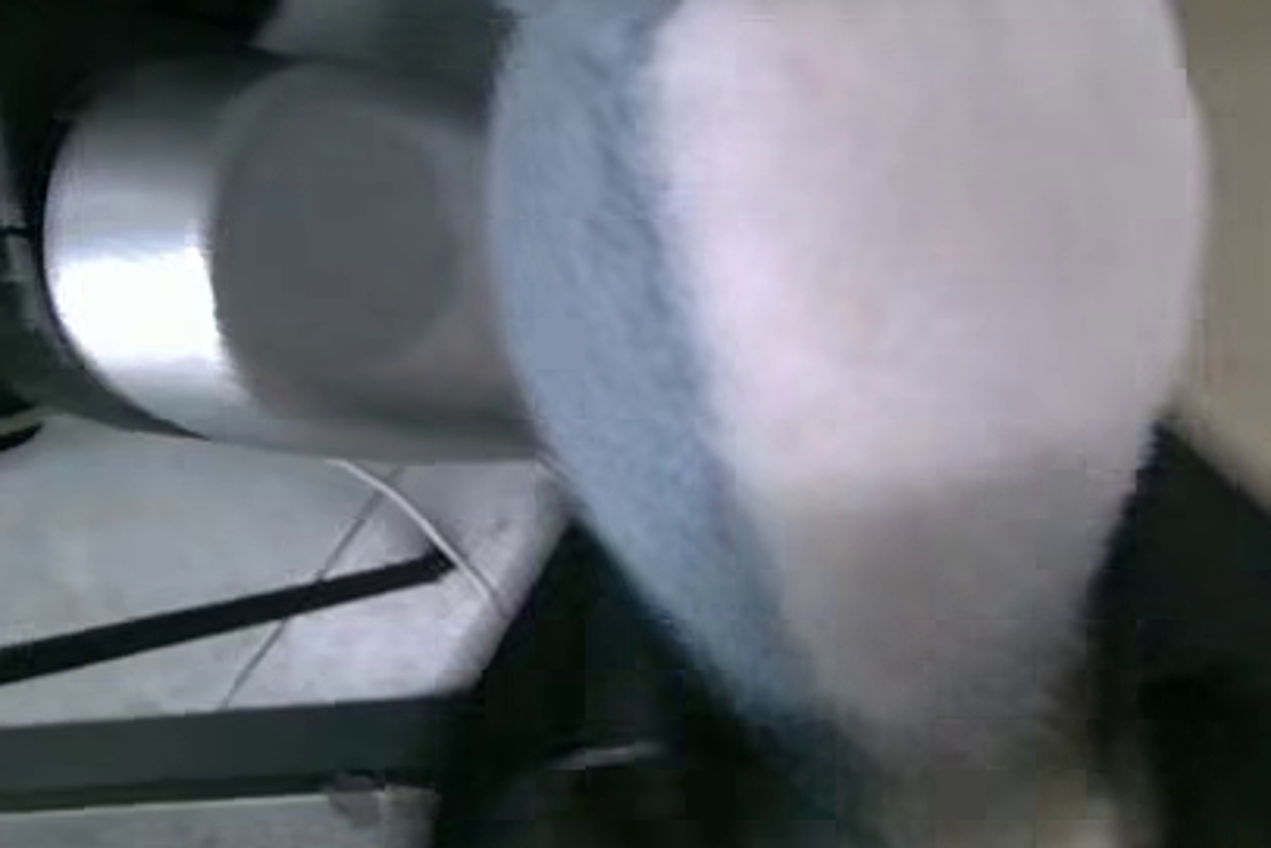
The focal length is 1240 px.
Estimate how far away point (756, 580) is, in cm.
6.1
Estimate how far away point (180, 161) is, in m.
0.24
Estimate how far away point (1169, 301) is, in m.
0.07
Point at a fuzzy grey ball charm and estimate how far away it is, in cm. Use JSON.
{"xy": [831, 245], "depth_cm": 5.6}
